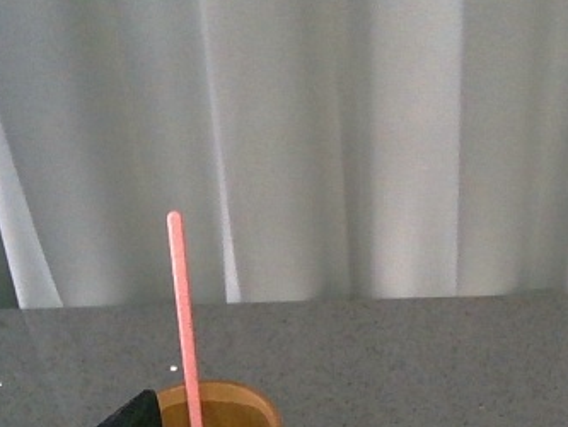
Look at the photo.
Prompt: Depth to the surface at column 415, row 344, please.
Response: Approximately 22.9 in.

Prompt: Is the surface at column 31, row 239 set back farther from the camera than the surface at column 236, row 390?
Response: Yep.

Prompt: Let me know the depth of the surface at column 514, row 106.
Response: Approximately 22.0 in.

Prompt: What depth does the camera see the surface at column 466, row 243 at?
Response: Approximately 24.2 in.

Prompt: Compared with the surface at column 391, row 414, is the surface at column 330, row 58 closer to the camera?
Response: Nope.

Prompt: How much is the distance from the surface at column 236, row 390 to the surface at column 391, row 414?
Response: Approximately 7.7 in.

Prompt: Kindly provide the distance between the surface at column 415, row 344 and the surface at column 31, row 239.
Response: Approximately 14.2 in.

